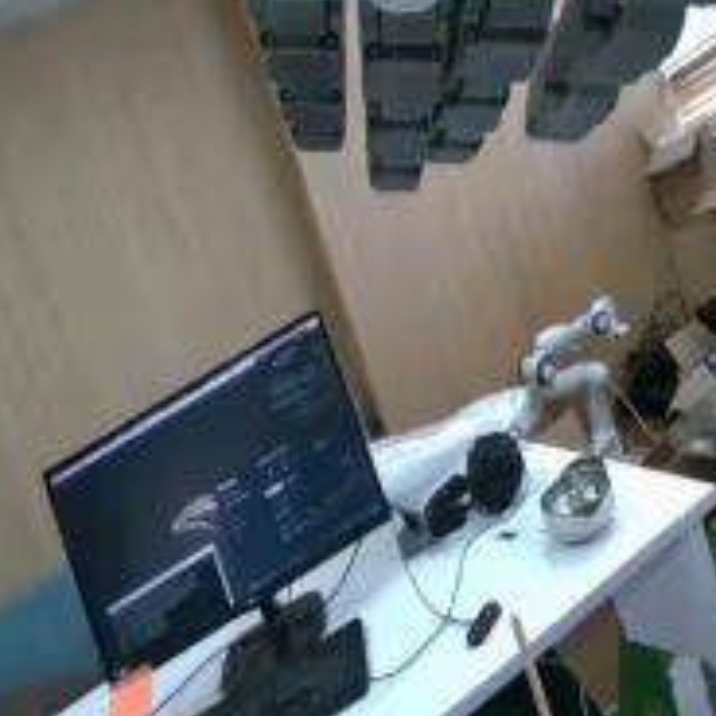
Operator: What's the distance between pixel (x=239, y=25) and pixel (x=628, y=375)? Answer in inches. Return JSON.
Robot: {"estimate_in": 100}
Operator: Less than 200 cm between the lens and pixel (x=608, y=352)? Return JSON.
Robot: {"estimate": false}
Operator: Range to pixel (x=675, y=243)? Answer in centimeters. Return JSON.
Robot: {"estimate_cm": 309}
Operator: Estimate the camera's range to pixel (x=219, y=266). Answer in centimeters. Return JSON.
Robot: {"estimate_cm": 263}
